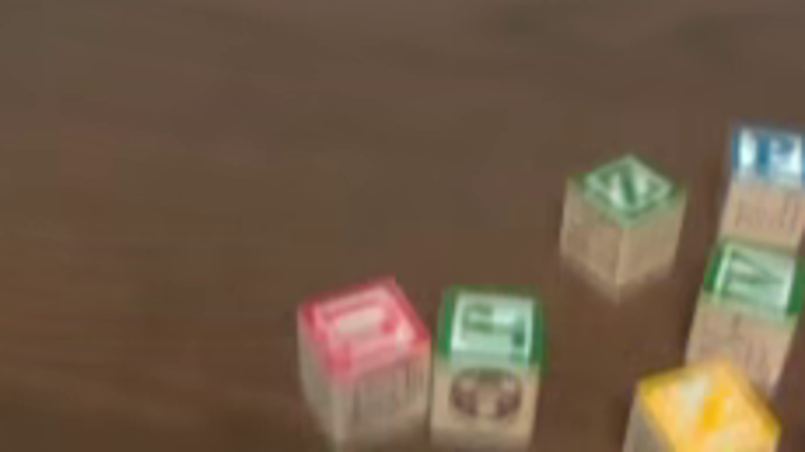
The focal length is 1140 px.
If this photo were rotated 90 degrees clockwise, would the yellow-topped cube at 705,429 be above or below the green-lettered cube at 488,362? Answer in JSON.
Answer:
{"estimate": "below"}
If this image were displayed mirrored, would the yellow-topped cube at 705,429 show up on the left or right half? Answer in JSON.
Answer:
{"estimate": "left"}
